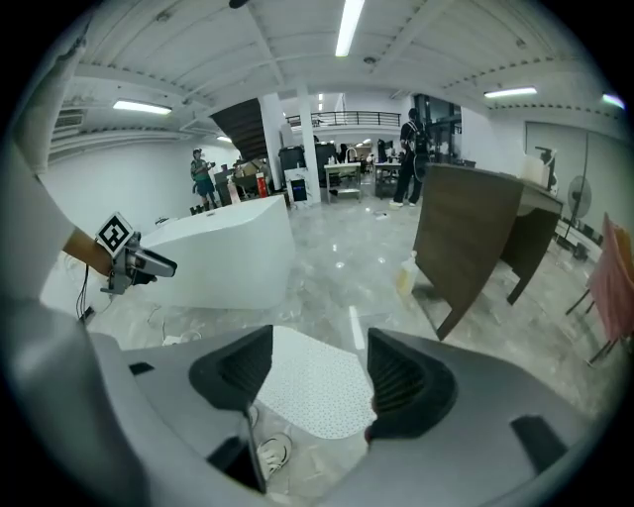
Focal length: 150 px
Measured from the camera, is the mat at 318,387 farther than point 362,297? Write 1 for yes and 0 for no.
0
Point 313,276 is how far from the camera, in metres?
1.138 metres or so.
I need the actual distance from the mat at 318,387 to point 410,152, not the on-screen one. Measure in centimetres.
My estimate is 320.6 centimetres.
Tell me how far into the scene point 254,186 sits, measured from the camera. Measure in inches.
Maybe 125.8 inches.
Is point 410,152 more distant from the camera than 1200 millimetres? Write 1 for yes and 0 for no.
1
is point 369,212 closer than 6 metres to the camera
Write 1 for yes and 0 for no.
1
